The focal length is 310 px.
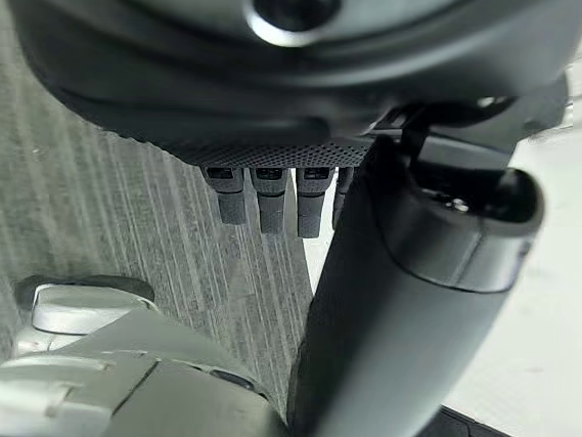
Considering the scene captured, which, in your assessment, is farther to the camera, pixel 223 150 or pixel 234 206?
pixel 234 206

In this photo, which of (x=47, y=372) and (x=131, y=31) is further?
(x=47, y=372)

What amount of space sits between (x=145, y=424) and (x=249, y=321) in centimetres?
57.8

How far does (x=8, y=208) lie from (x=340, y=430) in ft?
1.84

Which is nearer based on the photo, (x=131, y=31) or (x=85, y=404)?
(x=131, y=31)

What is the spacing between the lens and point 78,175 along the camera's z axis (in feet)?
1.59

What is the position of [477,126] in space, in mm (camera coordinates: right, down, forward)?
(32, -16, 54)

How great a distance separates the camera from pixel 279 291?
2.197 ft

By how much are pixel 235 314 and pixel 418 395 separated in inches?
22.93

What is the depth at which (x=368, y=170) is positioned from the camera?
0.06 meters

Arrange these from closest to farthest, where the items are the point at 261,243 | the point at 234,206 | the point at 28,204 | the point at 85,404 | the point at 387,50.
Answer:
the point at 387,50
the point at 85,404
the point at 234,206
the point at 28,204
the point at 261,243

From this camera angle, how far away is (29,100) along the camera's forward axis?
1.490 feet

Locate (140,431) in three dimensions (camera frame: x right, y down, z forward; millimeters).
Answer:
(-37, 52, 75)

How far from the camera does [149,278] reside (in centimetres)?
53.5

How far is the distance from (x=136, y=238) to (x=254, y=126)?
0.53 metres

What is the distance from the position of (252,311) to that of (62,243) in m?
0.35

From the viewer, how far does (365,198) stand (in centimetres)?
6.2

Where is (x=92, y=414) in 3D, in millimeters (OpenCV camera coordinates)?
(-50, 50, 78)

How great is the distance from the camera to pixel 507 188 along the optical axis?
2.32 inches

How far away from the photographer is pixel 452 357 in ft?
0.22

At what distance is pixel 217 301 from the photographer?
59.6cm

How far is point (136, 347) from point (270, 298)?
0.53m

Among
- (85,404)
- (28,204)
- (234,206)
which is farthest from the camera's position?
(28,204)
